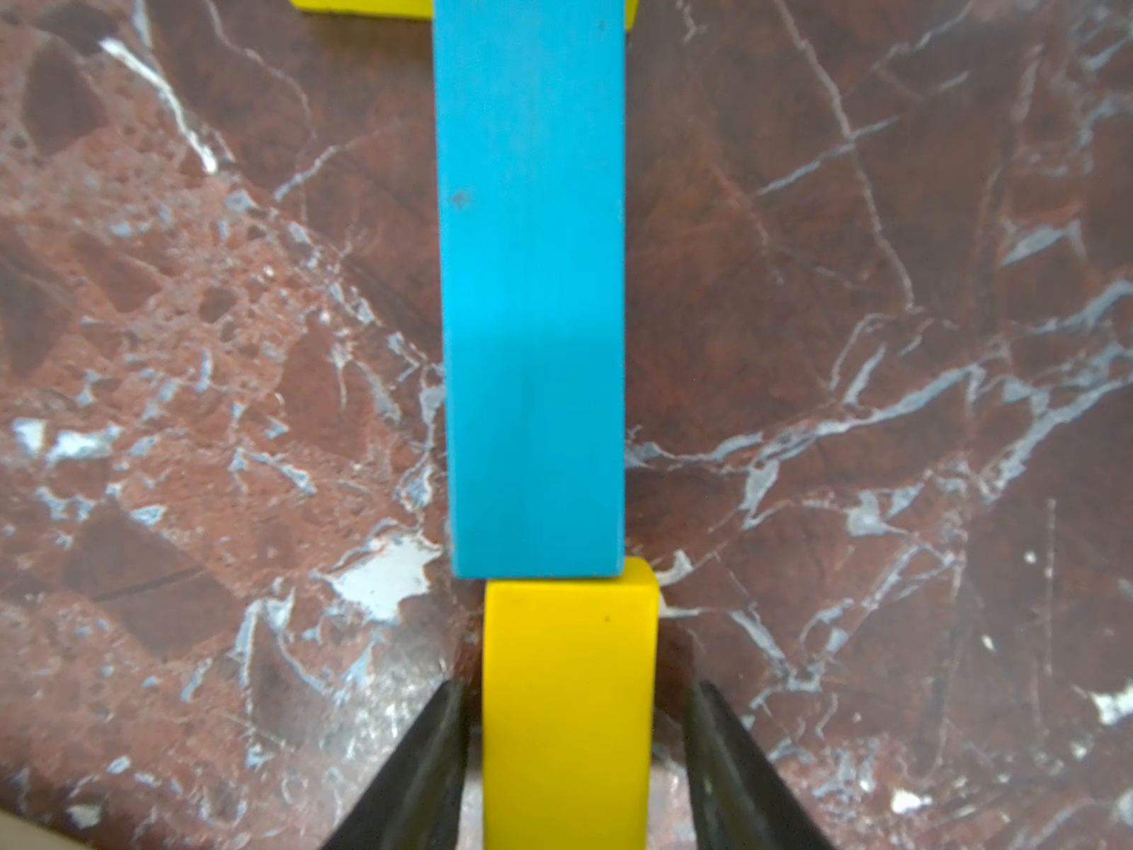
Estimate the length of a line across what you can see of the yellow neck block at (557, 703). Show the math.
True size: about 3.0 cm
Edges: (482, 703), (653, 703)
Size in the image = 653 - 482 = 171 px
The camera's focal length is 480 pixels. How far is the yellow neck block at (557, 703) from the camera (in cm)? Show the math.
Depth = focal length * true size / size in the image = 480 * 3.0 / 171 = 8.4 cm
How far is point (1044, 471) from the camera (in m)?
0.098
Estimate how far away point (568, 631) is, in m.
0.083
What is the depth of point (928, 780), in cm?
10.3
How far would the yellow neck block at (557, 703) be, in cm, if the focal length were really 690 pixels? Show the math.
Depth = focal length * true size / size in the image = 690 * 3.0 / 171 = 12.1 cm
